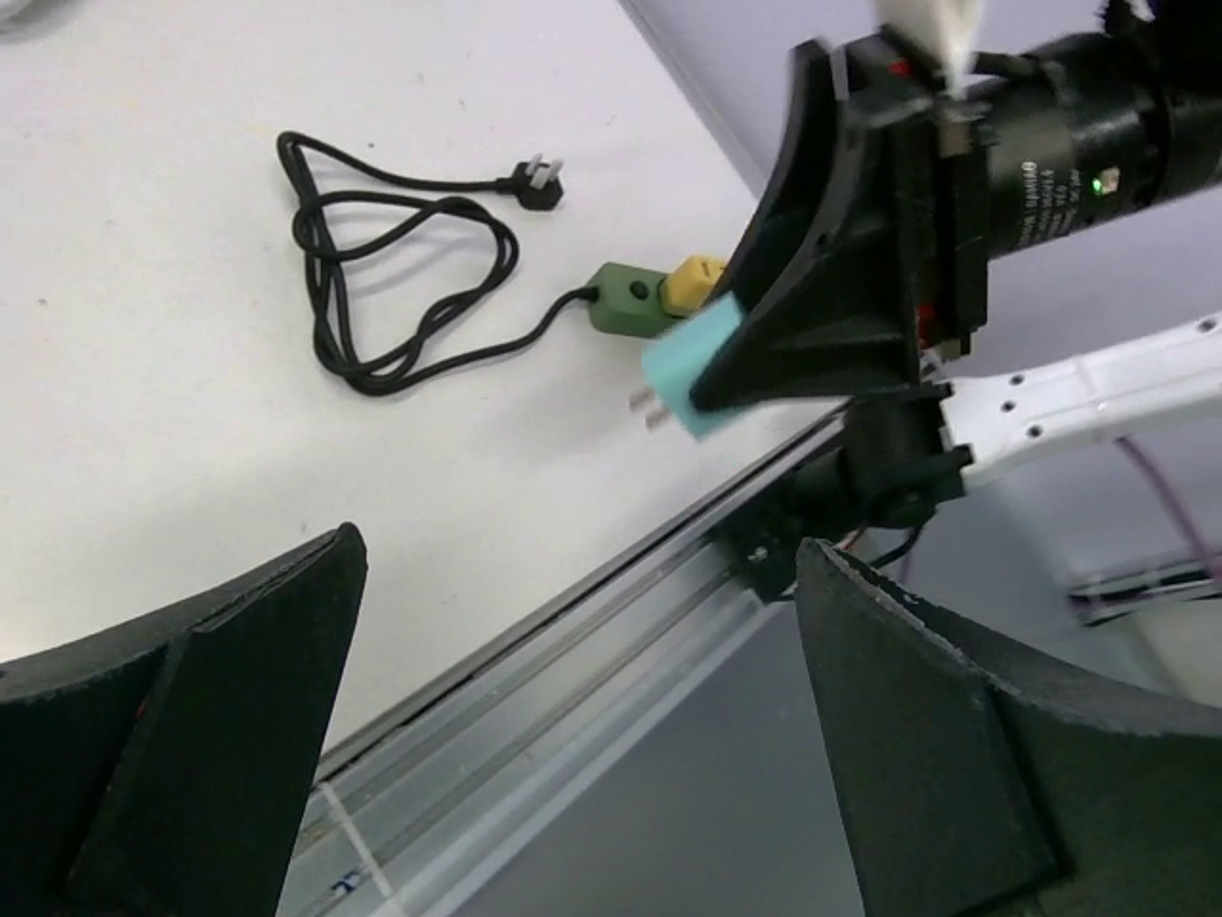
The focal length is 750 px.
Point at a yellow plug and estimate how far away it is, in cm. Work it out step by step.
Pixel: (684, 291)
Opposite edges: (670, 315), (705, 256)
Apparent size = √((705 − 670)² + (315 − 256)²) = 69 px
Physical size ≈ 5.1 cm
Distance = focal length × physical size ÷ apparent size = 750 × 5.1 ÷ 69 = 55.4 cm
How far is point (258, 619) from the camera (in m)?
0.105
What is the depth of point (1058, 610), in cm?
72.7
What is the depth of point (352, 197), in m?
0.456
